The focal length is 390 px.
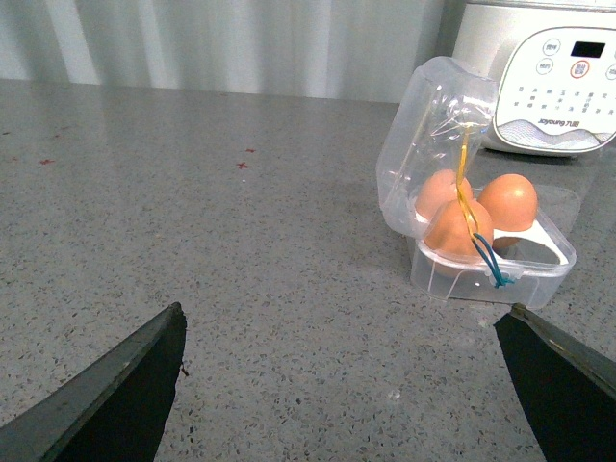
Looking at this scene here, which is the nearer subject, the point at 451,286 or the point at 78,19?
the point at 451,286

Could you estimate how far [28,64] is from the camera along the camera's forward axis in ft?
2.355

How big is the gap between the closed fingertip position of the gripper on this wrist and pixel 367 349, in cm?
12.7

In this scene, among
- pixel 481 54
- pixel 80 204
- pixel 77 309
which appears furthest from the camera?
pixel 481 54

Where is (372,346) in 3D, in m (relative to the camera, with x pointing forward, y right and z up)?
(0.221, 0.037, -0.063)

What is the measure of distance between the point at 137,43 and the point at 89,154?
0.364 metres

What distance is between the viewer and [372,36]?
67.1 centimetres

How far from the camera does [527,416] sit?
9.1 centimetres

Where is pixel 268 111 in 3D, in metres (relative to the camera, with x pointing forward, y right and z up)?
(0.639, -0.066, 0.209)

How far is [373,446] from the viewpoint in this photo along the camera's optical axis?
0.172 meters

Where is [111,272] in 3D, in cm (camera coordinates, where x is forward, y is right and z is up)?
(26.4, -13.6, -2.5)

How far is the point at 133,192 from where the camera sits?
1.202ft

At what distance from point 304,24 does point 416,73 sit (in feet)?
1.683

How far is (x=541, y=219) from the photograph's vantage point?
0.290 m

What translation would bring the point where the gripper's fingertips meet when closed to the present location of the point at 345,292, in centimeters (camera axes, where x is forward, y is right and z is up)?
(15.9, 1.6, -1.6)

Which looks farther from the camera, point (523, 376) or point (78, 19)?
point (78, 19)

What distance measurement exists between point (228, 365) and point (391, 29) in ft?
2.150

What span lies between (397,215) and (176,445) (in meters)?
0.176

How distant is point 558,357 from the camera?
0.080m

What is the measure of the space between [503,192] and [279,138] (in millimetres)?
317

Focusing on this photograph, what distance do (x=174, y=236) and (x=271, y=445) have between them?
188mm

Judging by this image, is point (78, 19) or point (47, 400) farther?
point (78, 19)

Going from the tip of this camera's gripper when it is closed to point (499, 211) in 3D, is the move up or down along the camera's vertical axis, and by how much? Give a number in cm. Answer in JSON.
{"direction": "up", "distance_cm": 4.0}

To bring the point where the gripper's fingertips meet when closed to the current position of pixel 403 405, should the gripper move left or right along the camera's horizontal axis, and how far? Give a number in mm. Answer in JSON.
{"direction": "right", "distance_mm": 39}

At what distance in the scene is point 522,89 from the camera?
443 millimetres

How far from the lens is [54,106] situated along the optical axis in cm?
59.7

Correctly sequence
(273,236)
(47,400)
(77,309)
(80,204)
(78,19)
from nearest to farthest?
1. (47,400)
2. (77,309)
3. (273,236)
4. (80,204)
5. (78,19)
